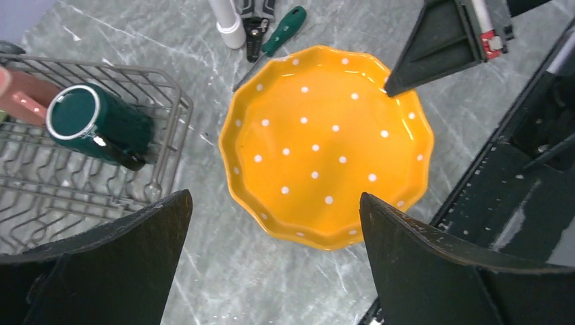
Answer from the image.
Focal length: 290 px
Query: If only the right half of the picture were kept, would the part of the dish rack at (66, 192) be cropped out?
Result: yes
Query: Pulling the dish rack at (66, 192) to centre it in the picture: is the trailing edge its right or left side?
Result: left
